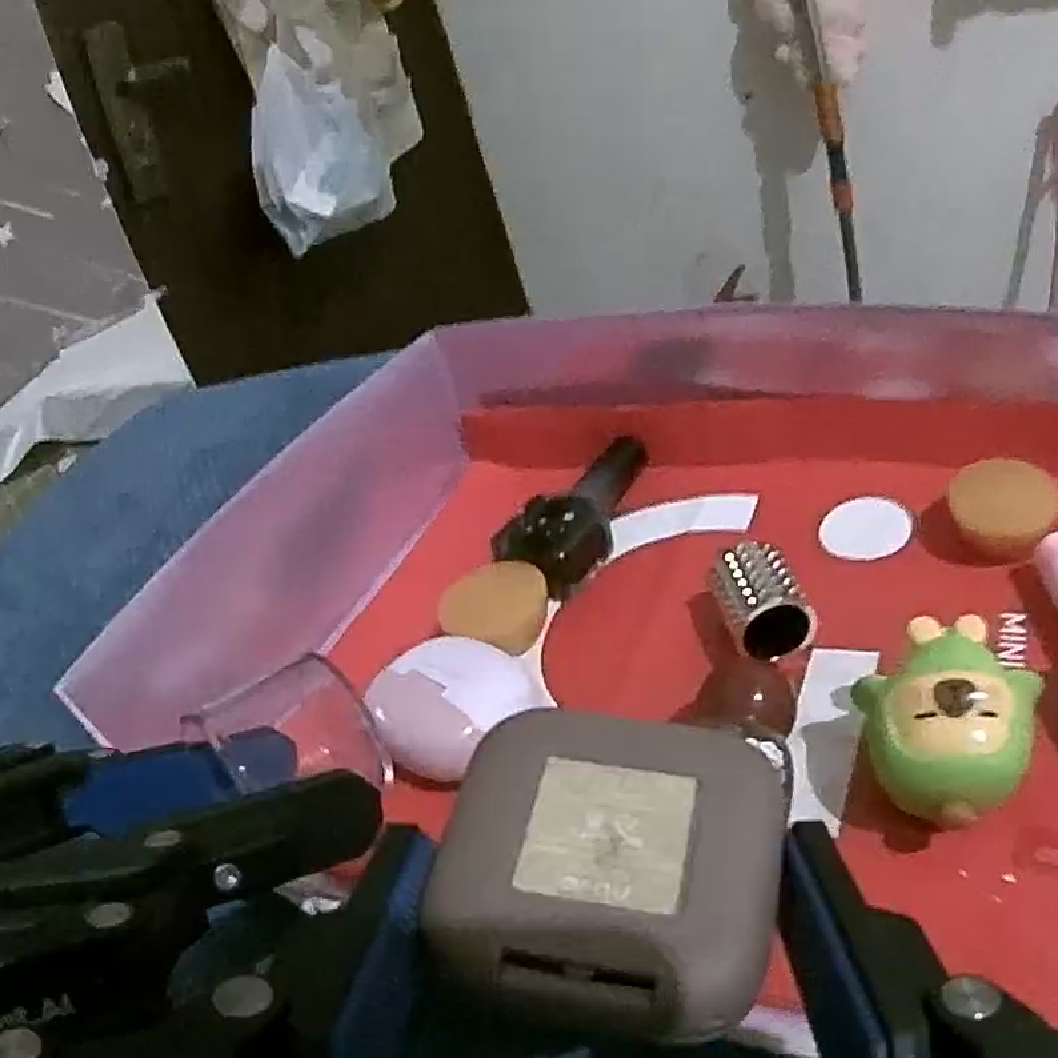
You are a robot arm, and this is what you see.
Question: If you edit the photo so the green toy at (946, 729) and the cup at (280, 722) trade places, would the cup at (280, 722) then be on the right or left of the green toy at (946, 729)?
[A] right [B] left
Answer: [A] right

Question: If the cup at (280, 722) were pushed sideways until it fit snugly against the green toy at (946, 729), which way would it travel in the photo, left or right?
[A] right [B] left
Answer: [A] right

